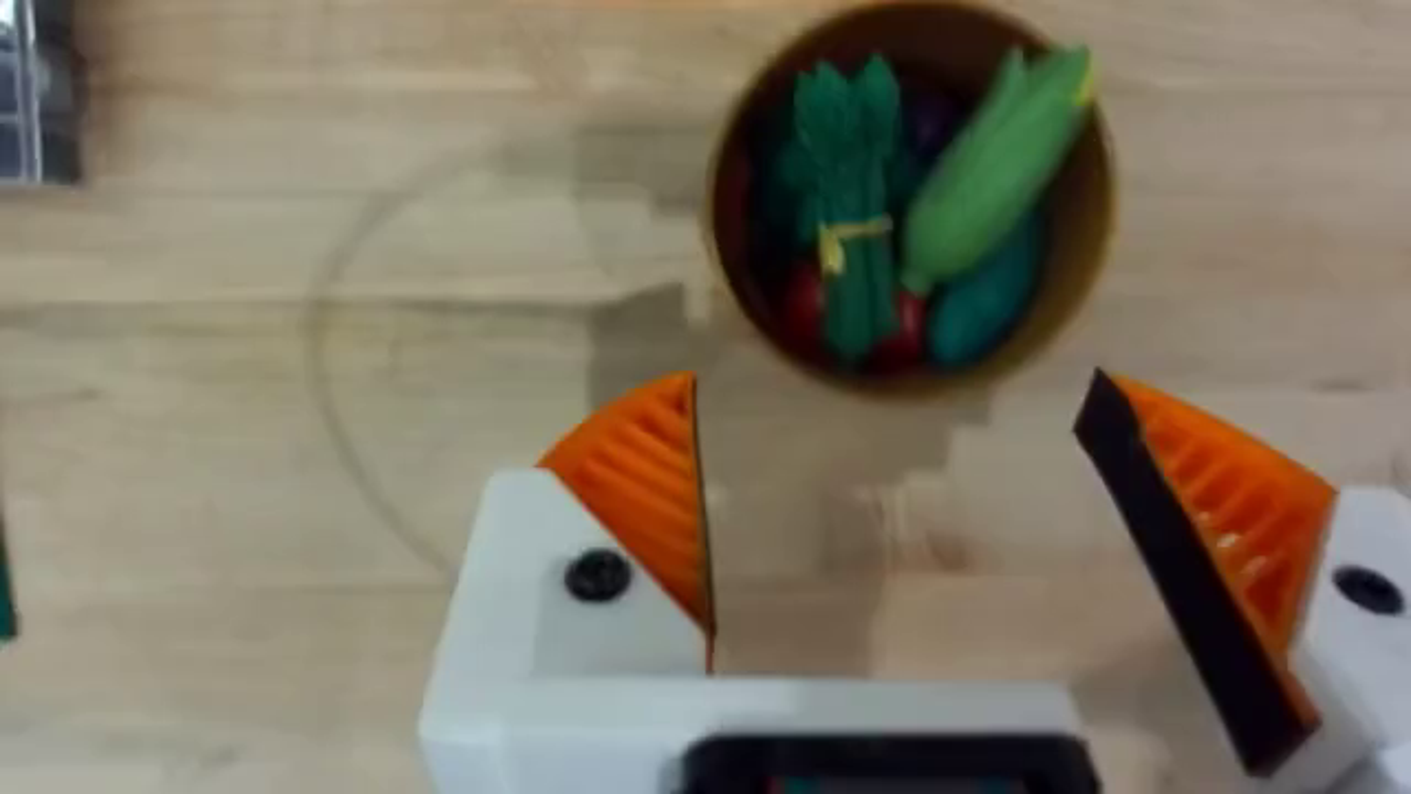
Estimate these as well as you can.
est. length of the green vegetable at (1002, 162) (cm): 10.2
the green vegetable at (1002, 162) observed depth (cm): 28.3
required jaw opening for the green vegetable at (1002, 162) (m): 0.035
